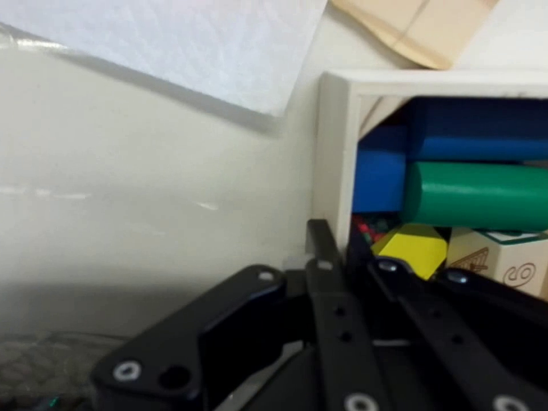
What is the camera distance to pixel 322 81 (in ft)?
0.588

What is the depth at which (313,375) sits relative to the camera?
0.085 meters

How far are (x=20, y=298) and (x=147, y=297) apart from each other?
70mm

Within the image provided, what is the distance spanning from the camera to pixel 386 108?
147 mm

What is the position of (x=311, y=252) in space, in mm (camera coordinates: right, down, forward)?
(14, 17, 153)

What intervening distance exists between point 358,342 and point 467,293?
1.75 inches

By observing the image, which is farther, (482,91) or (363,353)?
(482,91)

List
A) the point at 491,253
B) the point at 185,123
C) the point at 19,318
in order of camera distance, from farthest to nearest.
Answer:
the point at 19,318
the point at 185,123
the point at 491,253

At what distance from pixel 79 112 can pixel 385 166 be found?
5.44 inches

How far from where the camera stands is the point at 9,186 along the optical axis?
0.200m

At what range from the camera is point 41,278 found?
0.218m

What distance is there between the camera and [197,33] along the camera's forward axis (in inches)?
7.01

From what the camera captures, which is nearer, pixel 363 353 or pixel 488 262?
pixel 363 353

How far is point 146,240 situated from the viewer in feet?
0.696

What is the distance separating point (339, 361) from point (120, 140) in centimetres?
15.4

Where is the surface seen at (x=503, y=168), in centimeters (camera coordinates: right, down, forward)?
(9.1, -1.5, 17.2)

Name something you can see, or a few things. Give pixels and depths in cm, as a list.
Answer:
- smooth off-white bench [171,217]: 20.8 cm
- pale square wooden box [334,143]: 15.5 cm

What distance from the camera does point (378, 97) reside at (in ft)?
0.453
